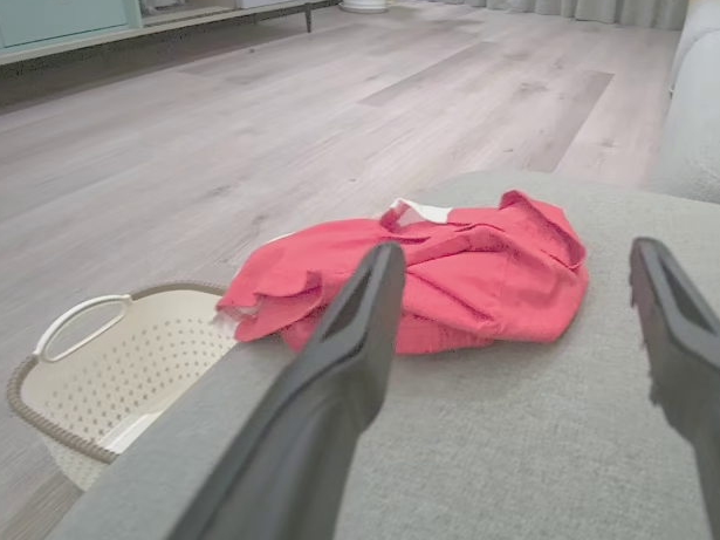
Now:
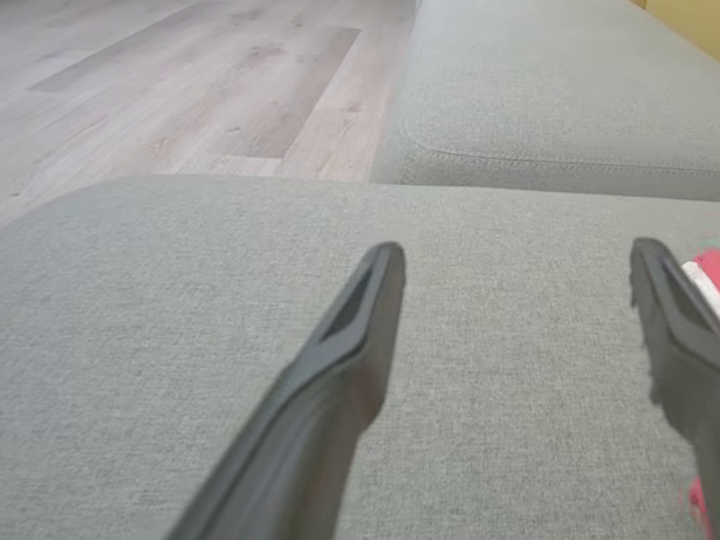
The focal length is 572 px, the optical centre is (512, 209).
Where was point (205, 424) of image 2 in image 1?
[621, 325]
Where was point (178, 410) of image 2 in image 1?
[600, 313]
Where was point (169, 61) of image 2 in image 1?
[457, 89]
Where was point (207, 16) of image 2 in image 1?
[486, 55]
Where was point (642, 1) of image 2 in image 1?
out of view
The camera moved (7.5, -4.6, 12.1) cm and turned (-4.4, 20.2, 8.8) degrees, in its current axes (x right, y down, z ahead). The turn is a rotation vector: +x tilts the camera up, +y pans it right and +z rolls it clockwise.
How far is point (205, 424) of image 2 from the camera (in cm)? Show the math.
Match in image 1: (621, 325)
Lens distortion: small
With the camera's turn undone = (621, 325) rotated by (4.4, -20.2, -8.8) degrees = (431, 277)
Parallax in x = 431 - 205 = 226 px
Pixels from centre = 431 - 512 = -81 px
Depth = (focal length × move right - pixels from centre × move ahead) / parallax = (572 × 7.5 - (-81) × 12.1) / 226 = (4290 - (-980.1)) / 226 = 5270.1 / 226 = 23.3 cm
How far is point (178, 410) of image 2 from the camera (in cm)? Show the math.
Match in image 1: (600, 313)
Lens distortion: small
With the camera's turn undone = (600, 313) rotated by (4.4, -20.2, -8.8) degrees = (409, 269)
Parallax in x = 409 - 178 = 231 px
Pixels from centre = 409 - 512 = -103 px
Depth = (focal length × move right - pixels from centre × move ahead) / parallax = (572 × 7.5 - (-103) × 12.1) / 231 = (4290 - (-1246.3)) / 231 = 5536.3 / 231 = 24.0 cm
